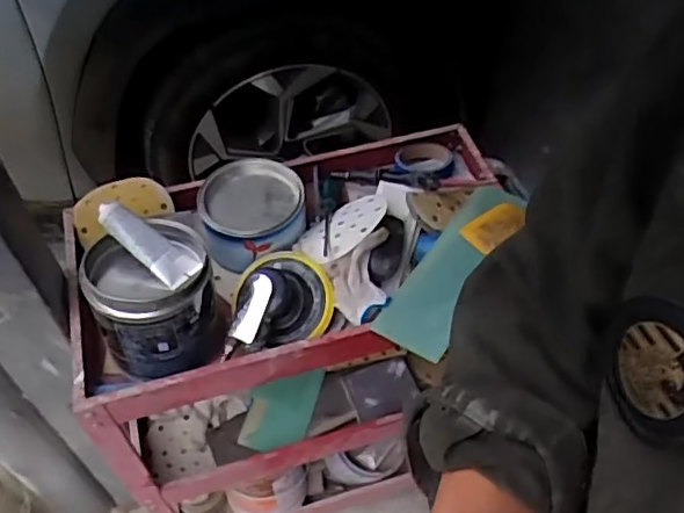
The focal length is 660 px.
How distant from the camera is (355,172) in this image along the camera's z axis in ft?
3.327

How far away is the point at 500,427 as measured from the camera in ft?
1.157

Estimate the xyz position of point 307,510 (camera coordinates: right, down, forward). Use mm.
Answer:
(-65, 483, 1261)

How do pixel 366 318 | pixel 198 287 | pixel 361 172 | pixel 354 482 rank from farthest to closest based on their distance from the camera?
pixel 354 482 → pixel 361 172 → pixel 366 318 → pixel 198 287

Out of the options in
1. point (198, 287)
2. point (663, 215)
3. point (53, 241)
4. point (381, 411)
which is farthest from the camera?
point (53, 241)

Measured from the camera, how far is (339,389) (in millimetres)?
1119

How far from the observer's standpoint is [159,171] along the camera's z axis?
1.569 m

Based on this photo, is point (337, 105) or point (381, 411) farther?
point (337, 105)

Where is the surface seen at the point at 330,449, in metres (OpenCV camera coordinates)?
(-0.018, 0.313, 1.071)

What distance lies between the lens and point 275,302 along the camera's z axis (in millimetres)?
818

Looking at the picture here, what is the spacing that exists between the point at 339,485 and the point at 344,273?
0.595m

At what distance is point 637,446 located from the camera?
306 mm

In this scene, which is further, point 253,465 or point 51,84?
point 51,84

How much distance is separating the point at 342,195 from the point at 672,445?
74.8 cm

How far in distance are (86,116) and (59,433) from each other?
2.017 feet

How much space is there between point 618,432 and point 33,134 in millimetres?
1268

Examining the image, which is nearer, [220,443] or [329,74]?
[220,443]

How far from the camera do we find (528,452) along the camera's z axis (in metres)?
0.348

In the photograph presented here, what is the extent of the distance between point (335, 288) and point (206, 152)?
70.7 centimetres

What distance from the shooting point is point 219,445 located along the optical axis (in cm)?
107.1

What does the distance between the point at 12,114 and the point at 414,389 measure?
35.72 inches

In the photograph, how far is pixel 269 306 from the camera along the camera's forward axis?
2.675 feet

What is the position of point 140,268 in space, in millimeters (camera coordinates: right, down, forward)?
(-244, 15, 802)
